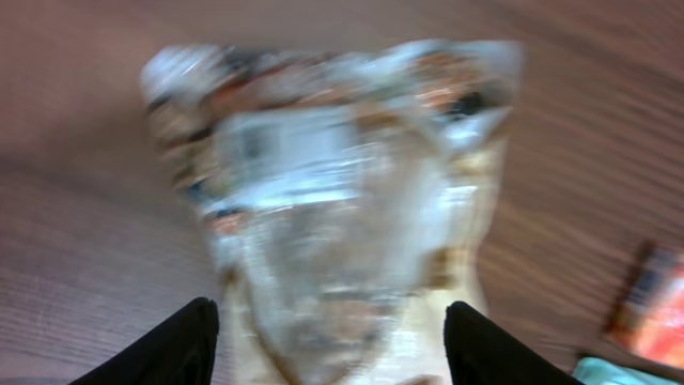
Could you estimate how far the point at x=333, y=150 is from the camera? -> around 16.9 centimetres
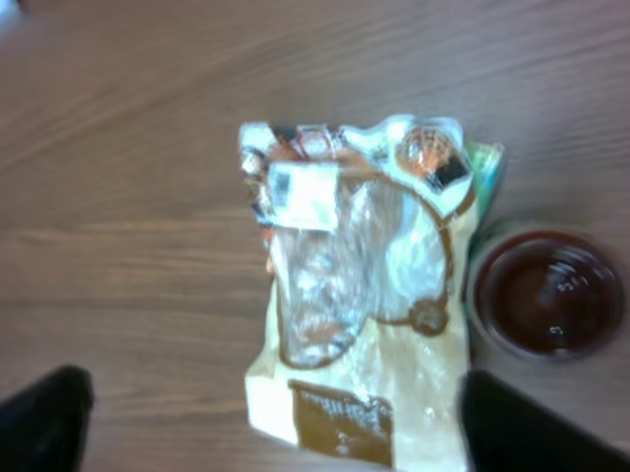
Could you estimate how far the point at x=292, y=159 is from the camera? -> around 26.8 centimetres
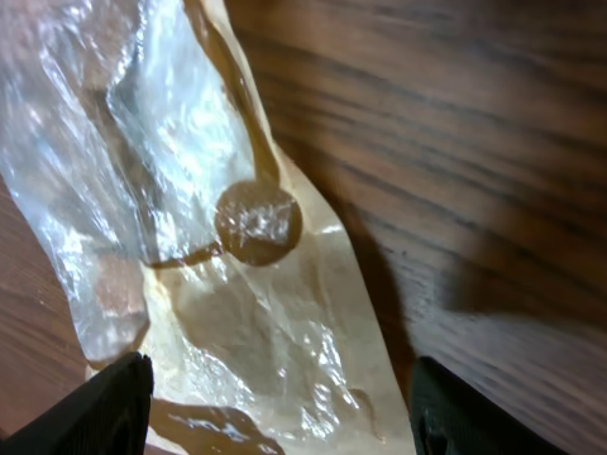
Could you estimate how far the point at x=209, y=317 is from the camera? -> around 12.2 centimetres
